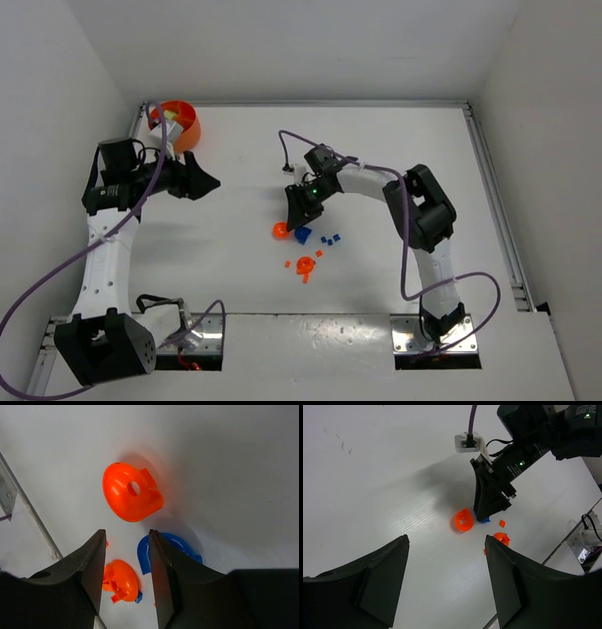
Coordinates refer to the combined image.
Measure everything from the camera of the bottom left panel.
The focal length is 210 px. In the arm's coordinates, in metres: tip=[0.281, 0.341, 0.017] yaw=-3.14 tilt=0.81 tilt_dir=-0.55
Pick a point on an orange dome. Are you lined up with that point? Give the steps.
Orange dome: pixel (131, 498)
Spot straight below the gripper: (154, 516)
Gap right in the image ≈ -0.014 m
Gap up in the image ≈ 0.015 m
Image right, in the arm's axes = (cos(yaw), sin(yaw)) = (cos(-3.14), sin(-3.14)) = (-1.000, -0.002)
Image up, in the arm's axes = (-sin(yaw), cos(yaw)) = (0.002, -1.000)
Move = gap right × image right + gap up × image up = -0.014 × (-1.000, -0.002) + 0.015 × (0.002, -1.000) = (0.014, -0.015) m
New position = tip + move = (0.281, 0.341) + (0.014, -0.015) = (0.295, 0.326) m
Length of the move = √(0.014² + (-0.015)²) = 0.021 m
Lined up (within 0.02 m)? 0.021 ≥ 0.02, so no
